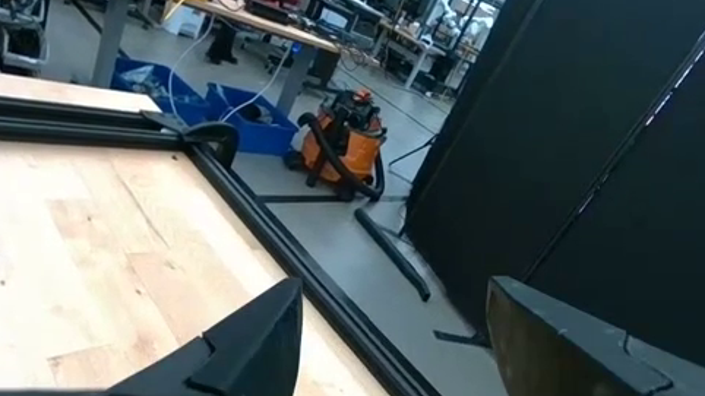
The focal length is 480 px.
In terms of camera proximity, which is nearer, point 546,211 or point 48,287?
point 48,287

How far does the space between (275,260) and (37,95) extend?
401 millimetres

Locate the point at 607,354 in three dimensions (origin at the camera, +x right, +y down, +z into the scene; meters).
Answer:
(0.037, 0.023, 0.067)

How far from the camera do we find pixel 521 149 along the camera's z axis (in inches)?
87.23

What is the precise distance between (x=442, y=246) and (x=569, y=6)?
50.54 inches

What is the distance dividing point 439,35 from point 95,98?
16.236 feet

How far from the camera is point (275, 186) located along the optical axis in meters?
2.633

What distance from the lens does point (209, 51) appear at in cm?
402.7

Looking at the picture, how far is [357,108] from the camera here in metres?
2.735

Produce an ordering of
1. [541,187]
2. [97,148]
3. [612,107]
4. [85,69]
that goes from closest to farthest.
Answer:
[97,148]
[612,107]
[541,187]
[85,69]

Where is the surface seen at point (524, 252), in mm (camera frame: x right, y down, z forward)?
(758, 240, 2085)

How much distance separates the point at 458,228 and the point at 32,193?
7.194 ft

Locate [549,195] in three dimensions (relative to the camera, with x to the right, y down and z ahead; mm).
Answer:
(844, -11, 2035)

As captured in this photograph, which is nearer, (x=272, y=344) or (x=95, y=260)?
(x=272, y=344)

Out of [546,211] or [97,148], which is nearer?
[97,148]

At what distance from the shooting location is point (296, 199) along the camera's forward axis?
260.0 cm

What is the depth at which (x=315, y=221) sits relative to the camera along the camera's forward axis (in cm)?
248.0

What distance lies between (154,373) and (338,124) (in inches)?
107.14

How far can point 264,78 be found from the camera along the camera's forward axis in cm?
421.5

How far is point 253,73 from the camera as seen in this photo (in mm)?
4167

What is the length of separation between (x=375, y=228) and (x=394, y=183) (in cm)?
89.0

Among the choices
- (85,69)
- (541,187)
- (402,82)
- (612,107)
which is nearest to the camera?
(612,107)

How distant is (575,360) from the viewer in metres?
0.071
